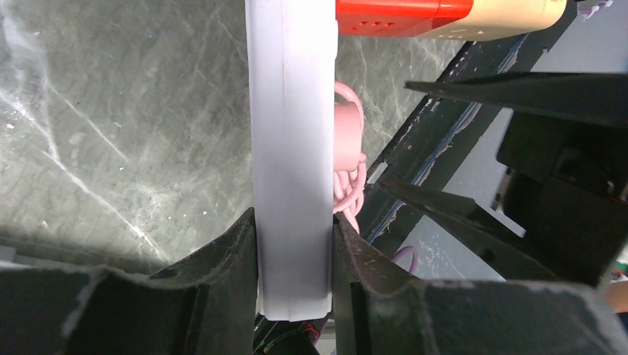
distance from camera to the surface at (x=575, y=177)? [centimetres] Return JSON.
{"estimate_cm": 17.1}
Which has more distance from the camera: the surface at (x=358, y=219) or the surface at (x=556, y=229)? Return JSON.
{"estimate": "surface at (x=358, y=219)"}
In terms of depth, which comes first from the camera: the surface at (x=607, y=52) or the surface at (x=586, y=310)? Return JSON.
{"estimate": "surface at (x=586, y=310)"}
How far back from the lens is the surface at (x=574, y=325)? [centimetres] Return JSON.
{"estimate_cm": 3.1}
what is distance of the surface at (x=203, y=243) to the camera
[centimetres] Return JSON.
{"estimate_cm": 26.3}
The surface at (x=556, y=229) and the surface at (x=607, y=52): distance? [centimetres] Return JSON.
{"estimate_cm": 53.0}
